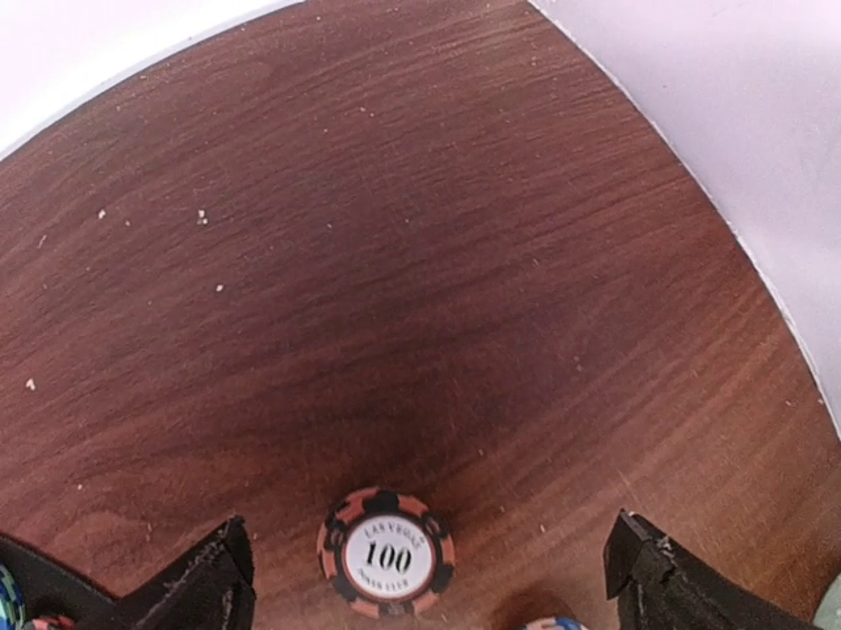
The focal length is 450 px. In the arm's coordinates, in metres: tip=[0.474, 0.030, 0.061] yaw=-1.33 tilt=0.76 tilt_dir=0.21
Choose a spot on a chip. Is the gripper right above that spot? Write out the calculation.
Chip: at (386, 554)
Going straight down, the gripper lands at: (431, 531)
Error right in the picture: about -0.013 m
Error up in the picture: about -0.008 m
Picture right, in the arm's axes = (cos(yaw), sin(yaw)) = (cos(-1.33), sin(-1.33)) = (0.238, -0.971)
Picture up, in the arm's axes = (-sin(yaw), cos(yaw)) = (0.971, 0.238)
Move = error right * picture right + error up * picture up = -0.013 * (0.238, -0.971) + (-0.008) * (0.971, 0.238) = (-0.011, 0.011) m
New position = tip + move = (0.474, 0.030) + (-0.011, 0.011) = (0.463, 0.041) m
Length of the move = sqrt((-0.011)^2 + 0.011^2) = 0.016 m
Lined up (within 0.02 m)? 0.016 < 0.02, so yes
